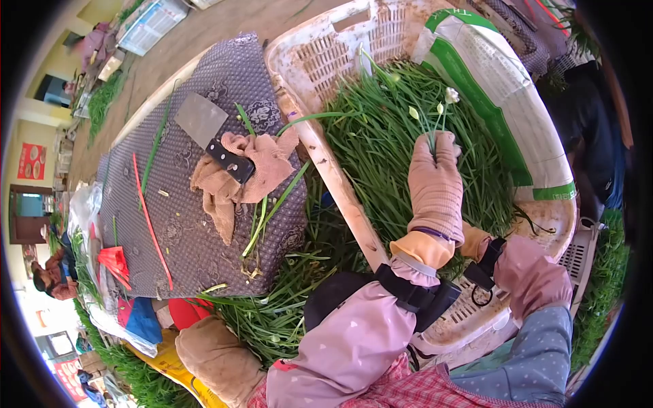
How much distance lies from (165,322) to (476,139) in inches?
67.89

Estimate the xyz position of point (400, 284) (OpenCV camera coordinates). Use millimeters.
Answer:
(81, 86, 186)

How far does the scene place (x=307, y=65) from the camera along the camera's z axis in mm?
420

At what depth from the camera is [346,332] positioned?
16.9cm

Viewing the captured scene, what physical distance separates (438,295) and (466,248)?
0.187 metres

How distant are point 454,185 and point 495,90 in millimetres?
354

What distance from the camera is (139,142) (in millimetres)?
361

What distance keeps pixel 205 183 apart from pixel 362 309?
250 mm

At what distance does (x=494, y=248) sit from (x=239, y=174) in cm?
41.9

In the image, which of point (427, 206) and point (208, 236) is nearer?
point (427, 206)

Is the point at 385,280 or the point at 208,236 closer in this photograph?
the point at 385,280

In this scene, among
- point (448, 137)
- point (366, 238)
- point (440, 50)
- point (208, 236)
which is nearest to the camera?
point (448, 137)

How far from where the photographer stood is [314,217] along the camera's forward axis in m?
0.508

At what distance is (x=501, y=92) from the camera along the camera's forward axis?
27.7 cm

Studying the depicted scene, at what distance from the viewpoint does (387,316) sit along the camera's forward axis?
0.559ft

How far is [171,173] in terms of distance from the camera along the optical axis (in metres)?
0.327

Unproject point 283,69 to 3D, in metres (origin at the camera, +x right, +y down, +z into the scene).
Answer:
(-0.077, -0.276, 0.379)

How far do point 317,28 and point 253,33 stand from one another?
0.476 ft

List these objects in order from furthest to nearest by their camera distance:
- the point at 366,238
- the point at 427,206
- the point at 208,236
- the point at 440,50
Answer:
the point at 440,50, the point at 208,236, the point at 366,238, the point at 427,206

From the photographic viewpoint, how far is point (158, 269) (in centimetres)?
33.6

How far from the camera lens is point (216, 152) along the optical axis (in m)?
0.265

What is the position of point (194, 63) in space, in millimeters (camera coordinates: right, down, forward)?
(-306, -332, 362)

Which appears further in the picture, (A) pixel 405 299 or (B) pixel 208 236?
(B) pixel 208 236
